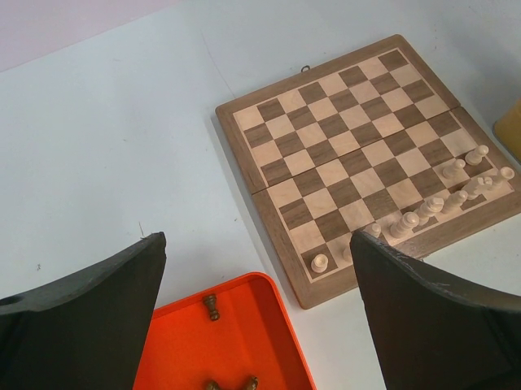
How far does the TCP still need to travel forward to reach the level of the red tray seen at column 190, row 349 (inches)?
The red tray is 0.4 inches ahead.
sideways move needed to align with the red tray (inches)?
3.0 inches to the left, roughly.
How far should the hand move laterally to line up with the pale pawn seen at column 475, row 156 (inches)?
Best guess: 9.4 inches to the right.
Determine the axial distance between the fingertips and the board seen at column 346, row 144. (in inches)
8.6 inches forward.
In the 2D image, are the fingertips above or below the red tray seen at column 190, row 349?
In the 2D image, the fingertips are above the red tray seen at column 190, row 349.
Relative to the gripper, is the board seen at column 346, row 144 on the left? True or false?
false
